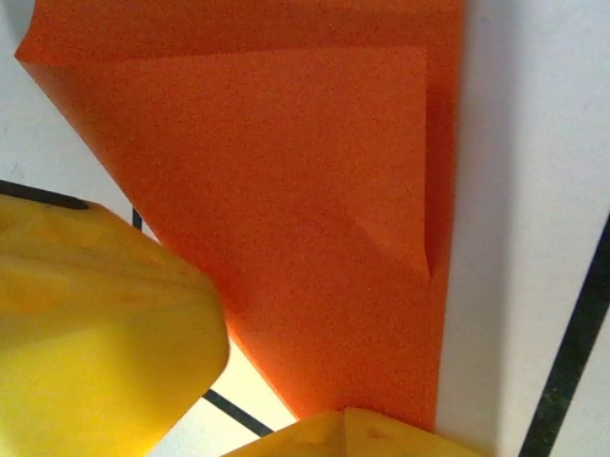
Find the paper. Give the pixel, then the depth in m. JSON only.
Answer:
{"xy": [298, 203], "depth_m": 0.085}

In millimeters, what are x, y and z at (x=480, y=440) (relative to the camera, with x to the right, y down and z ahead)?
(28, 34, 75)

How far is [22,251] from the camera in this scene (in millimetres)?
75

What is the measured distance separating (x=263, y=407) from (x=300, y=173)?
5.5cm

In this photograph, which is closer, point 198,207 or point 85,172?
point 198,207

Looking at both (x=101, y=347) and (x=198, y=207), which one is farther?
(x=198, y=207)

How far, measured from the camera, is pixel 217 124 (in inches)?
3.69

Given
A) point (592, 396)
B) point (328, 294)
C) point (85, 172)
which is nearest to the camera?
point (592, 396)

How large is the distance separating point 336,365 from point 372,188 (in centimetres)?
3.4

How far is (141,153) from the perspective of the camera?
112mm

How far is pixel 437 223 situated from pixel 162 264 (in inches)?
1.83

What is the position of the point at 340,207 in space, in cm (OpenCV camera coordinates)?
(0.6, -0.3, 8.0)

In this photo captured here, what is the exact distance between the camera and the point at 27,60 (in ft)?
0.440

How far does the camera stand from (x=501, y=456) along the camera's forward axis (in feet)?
0.240

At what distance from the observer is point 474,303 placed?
0.237 ft

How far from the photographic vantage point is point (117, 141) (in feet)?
0.381

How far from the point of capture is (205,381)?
8.0 centimetres
